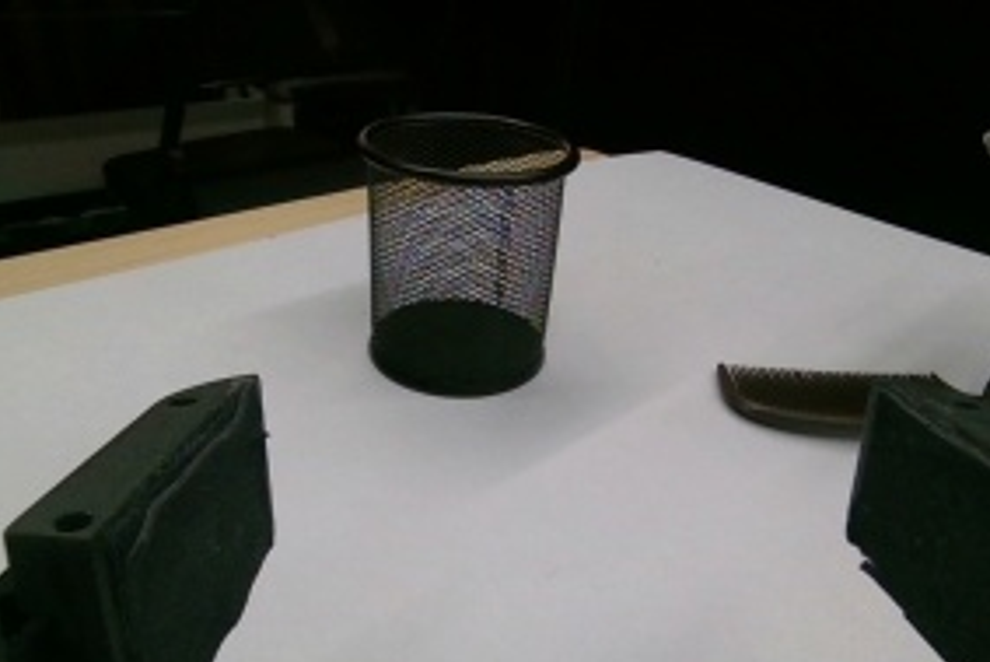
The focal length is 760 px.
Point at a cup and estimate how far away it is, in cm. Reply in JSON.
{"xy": [460, 246], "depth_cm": 29.4}
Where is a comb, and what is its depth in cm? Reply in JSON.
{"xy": [802, 397], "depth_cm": 33.7}
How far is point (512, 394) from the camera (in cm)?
34.0
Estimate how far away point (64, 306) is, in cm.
37.2
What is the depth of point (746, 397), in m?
0.338
